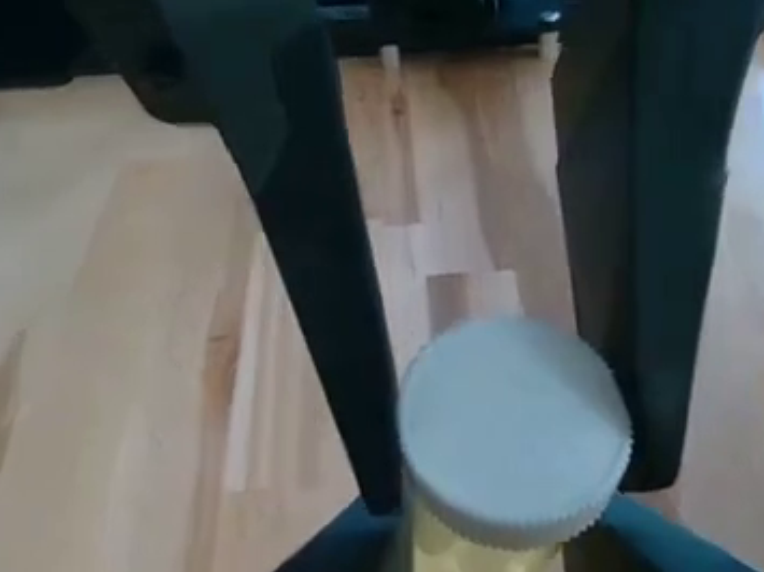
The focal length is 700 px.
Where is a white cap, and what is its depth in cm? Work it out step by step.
Location: (515, 429)
Edges: (492, 319), (538, 545)
Apparent size = sqrt((538 - 492)^2 + (545 - 319)^2) = 231 px
Physical size: about 2.5 cm
Depth = focal length * physical size / apparent size = 700 * 2.5 / 231 = 7.6 cm
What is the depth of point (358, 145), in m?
0.421
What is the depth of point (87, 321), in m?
0.337
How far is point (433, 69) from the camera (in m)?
0.471
